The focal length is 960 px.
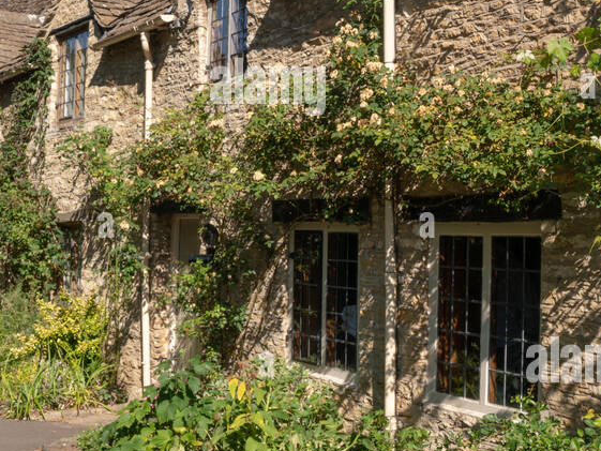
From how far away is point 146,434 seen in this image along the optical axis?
1002 centimetres

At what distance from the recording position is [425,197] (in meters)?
9.40

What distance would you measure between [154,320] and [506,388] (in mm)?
7477

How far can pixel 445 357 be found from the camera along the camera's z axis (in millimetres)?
9362

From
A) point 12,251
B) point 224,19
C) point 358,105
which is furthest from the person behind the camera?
point 12,251

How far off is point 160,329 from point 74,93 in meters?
5.36

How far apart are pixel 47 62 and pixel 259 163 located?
337 inches

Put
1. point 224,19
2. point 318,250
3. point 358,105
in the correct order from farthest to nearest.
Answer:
1. point 224,19
2. point 318,250
3. point 358,105

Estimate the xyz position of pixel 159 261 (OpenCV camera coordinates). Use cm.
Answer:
(-218, 55, 1486)

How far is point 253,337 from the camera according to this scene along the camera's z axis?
12.2 m

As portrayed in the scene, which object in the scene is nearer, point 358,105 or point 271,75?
point 358,105

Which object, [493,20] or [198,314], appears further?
[198,314]

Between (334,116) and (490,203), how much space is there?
7.14 feet

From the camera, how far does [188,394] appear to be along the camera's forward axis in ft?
33.4

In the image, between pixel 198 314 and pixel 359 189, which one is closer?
pixel 359 189

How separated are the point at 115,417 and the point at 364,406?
18.4 ft

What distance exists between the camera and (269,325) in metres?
12.0

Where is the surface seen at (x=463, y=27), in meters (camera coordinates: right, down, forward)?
(1.54, -1.88, 9.03)

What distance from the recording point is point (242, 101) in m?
12.4

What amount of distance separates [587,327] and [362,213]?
3016 mm

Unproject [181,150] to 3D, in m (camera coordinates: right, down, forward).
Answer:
(-1.62, -1.03, 13.02)

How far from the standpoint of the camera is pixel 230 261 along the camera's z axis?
41.4ft

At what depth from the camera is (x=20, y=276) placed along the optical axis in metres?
18.7
